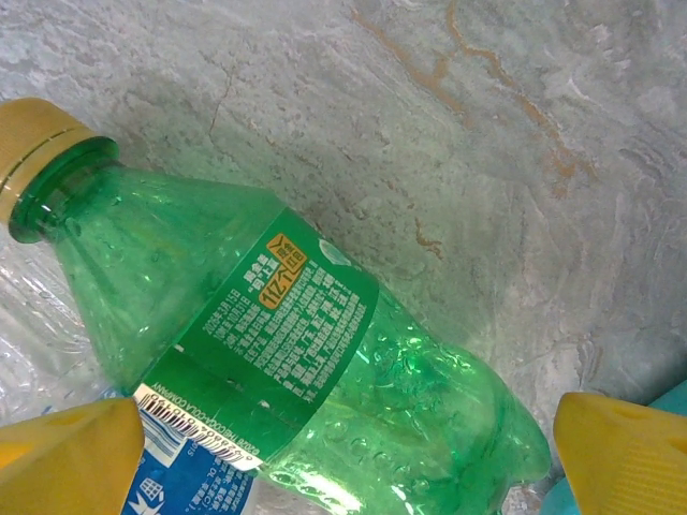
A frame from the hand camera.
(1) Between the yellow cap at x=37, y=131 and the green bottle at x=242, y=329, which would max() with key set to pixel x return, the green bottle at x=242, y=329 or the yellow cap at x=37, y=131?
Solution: the green bottle
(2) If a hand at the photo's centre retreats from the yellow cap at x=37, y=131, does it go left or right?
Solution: right
